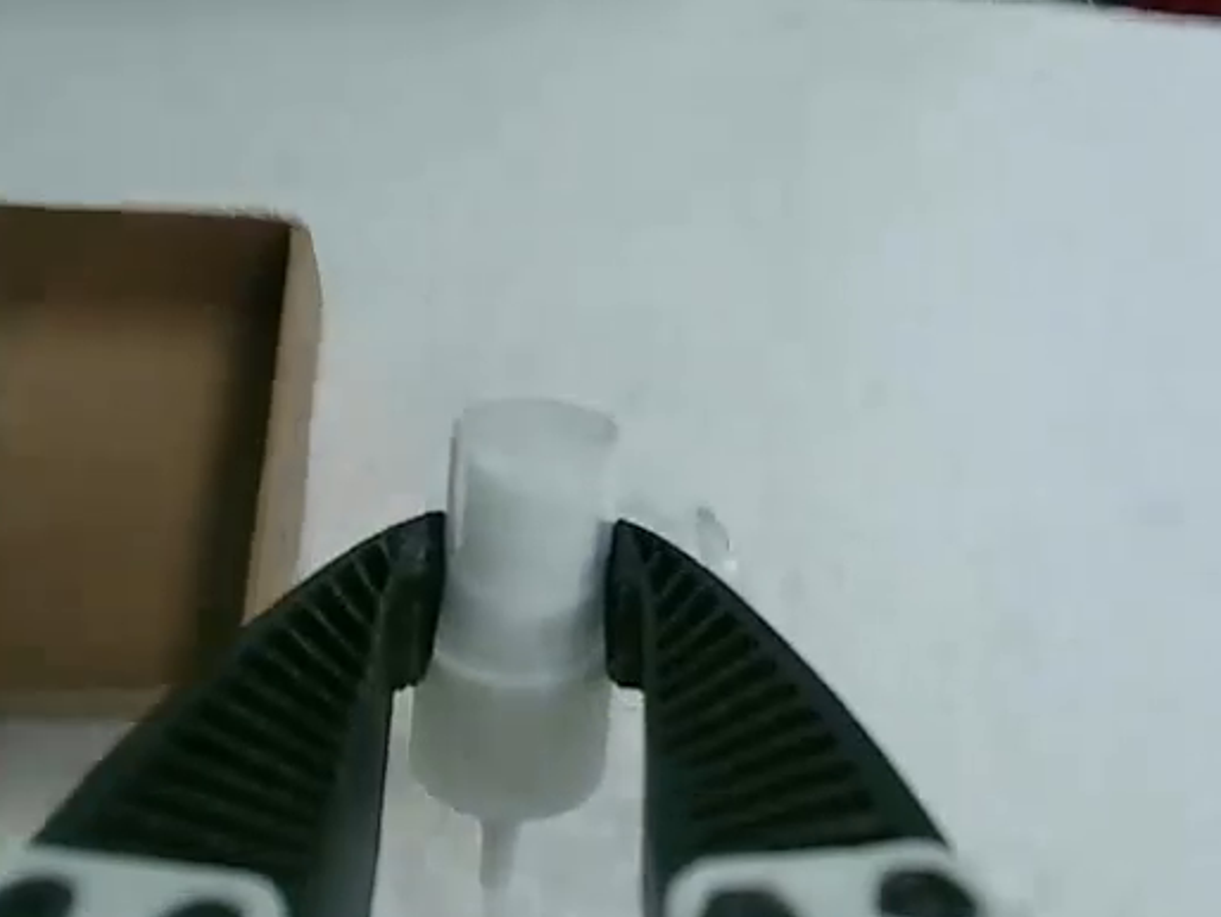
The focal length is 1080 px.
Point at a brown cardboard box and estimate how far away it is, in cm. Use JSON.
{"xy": [141, 345], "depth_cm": 40.3}
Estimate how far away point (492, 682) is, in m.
0.14
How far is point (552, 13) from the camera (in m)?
0.50
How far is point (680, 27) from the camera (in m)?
0.50
